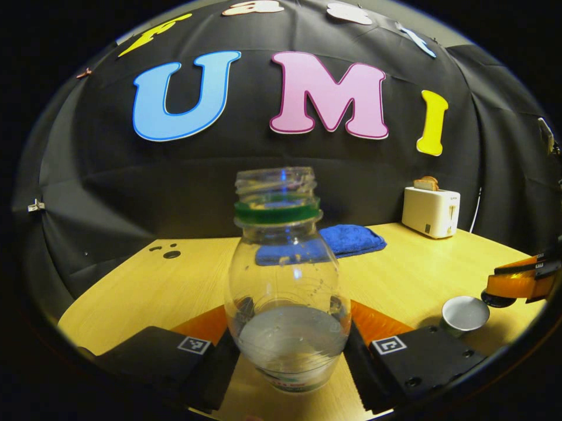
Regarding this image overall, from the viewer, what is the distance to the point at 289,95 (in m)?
0.40

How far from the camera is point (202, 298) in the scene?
0.889 feet

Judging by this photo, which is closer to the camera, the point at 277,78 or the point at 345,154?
the point at 277,78

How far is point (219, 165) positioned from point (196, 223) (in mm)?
207

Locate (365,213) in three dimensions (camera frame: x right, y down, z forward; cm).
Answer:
(27.9, 0.9, 57.3)

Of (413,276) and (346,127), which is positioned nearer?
(413,276)

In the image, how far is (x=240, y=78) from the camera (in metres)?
0.36

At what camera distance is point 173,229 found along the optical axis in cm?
51.3

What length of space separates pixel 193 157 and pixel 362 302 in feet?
1.70

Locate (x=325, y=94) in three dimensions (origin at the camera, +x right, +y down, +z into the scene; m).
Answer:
(0.114, -0.356, 0.402)

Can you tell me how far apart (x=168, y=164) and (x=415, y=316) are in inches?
25.56

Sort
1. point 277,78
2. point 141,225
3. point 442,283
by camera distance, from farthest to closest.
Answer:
point 141,225 → point 277,78 → point 442,283

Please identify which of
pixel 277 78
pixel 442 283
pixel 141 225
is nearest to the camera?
pixel 442 283

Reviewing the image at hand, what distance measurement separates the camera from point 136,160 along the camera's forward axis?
40.2 centimetres

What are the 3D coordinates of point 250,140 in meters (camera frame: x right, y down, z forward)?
(-0.080, -0.201, 0.440)

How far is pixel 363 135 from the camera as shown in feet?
1.51

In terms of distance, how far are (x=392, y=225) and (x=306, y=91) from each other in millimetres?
576

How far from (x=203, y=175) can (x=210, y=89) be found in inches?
10.48

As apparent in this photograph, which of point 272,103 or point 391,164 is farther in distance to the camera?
point 391,164

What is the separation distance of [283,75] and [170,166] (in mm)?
409

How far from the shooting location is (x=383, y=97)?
0.41 m

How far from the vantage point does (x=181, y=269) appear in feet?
1.19

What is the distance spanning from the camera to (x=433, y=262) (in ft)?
1.02
